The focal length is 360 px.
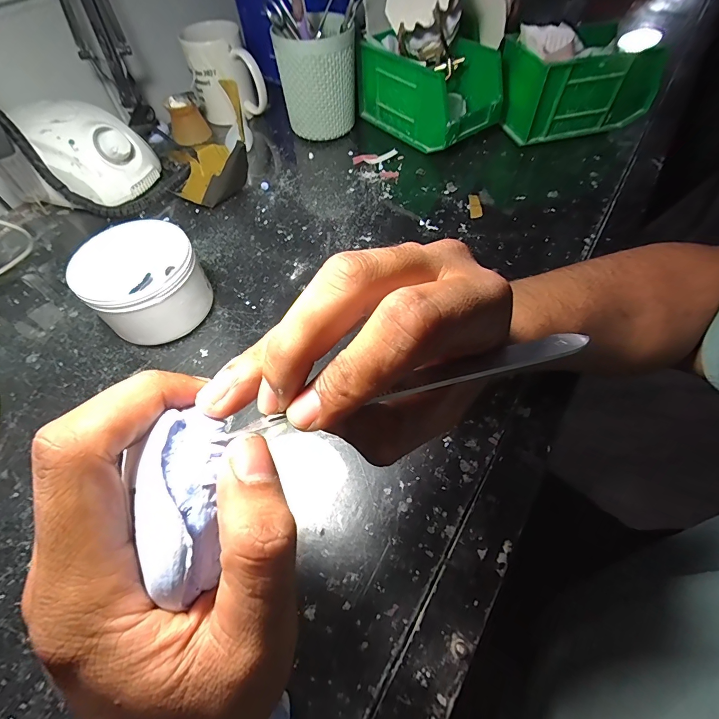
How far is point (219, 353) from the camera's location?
1.020 ft

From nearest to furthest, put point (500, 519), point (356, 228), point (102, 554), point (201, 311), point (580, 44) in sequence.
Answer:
point (102, 554)
point (500, 519)
point (201, 311)
point (356, 228)
point (580, 44)

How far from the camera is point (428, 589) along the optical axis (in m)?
0.216

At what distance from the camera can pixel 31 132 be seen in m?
0.381

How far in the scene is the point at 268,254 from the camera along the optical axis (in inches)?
14.89

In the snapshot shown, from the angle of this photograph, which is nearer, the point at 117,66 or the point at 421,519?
the point at 421,519

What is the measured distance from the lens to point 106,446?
0.322ft

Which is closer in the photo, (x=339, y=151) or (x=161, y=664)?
(x=161, y=664)

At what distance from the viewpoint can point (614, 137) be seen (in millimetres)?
462

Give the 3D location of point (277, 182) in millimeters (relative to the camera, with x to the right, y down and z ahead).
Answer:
(-100, -216, 445)

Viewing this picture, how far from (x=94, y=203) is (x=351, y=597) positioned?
469 millimetres

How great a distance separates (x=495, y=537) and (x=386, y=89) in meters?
0.512

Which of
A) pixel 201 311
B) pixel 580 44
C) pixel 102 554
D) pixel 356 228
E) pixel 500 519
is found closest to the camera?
pixel 102 554

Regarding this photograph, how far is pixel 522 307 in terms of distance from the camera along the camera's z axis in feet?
0.689

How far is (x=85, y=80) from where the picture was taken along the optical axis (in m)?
0.476

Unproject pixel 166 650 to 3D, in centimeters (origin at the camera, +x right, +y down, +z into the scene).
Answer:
(-5.2, 7.9, 9.9)

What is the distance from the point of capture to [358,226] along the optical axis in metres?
0.394

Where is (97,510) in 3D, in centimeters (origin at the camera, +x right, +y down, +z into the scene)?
(-6.9, 4.0, 9.6)

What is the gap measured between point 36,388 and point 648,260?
1.567 ft

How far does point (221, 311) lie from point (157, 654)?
11.06 inches

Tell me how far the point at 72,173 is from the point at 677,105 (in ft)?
3.493

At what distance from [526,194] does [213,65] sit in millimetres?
425

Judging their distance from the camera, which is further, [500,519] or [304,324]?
[500,519]
